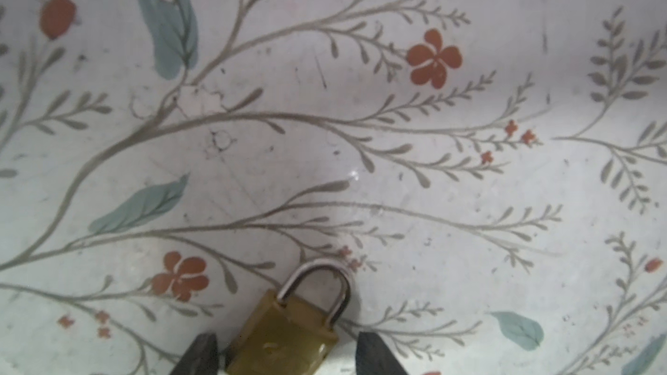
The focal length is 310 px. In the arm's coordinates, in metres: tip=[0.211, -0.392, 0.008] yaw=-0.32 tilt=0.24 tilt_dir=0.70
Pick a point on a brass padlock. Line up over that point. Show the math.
Brass padlock: pixel (277, 351)
Going straight down, the gripper lands at: (284, 351)
Offset right in the picture ≈ -0.002 m
Offset up in the picture ≈ 0.003 m
Picture right, in the arm's axes = (cos(yaw), sin(yaw)) = (cos(-0.32), sin(-0.32)) = (0.949, -0.315)
Picture up, in the arm's axes = (-sin(yaw), cos(yaw)) = (0.315, 0.949)
Move = offset right * picture right + offset up * picture up = -0.002 * (0.949, -0.315) + 0.003 * (0.315, 0.949) = (-0.001, 0.003) m
Target = tip + move = (0.211, -0.392) + (-0.001, 0.003) = (0.210, -0.389) m
Length of the move = sqrt((-0.001)^2 + 0.003^2) = 0.003 m
Lined up to begin with (within 0.02 m)? 0.003 < 0.02, so yes
